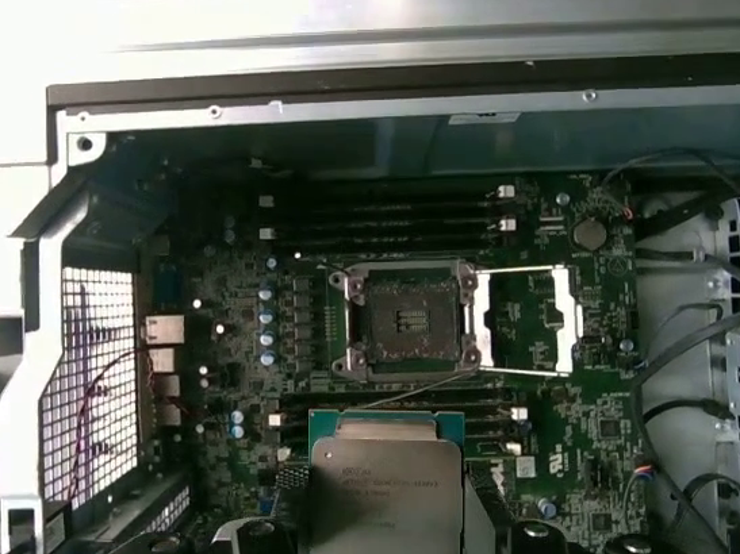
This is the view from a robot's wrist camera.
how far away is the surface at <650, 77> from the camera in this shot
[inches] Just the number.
7.7
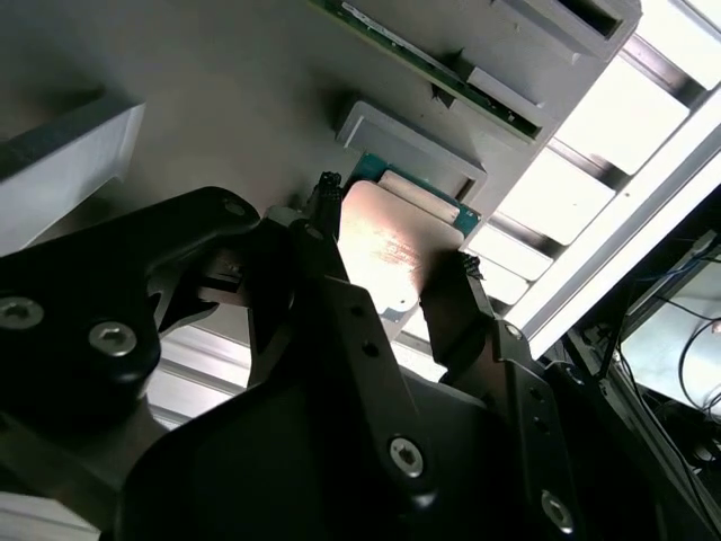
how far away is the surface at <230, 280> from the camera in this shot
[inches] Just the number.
4.2
